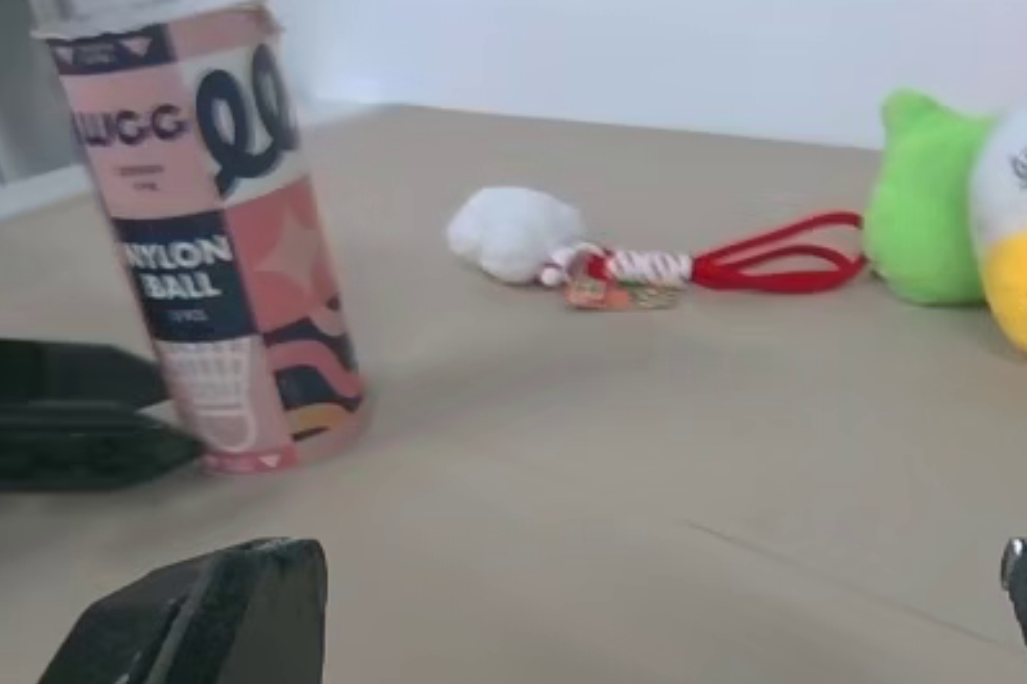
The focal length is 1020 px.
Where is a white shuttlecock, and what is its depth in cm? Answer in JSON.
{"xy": [504, 231], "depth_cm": 46.6}
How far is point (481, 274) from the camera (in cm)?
49.0
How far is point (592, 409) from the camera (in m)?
0.361
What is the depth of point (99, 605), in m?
0.075
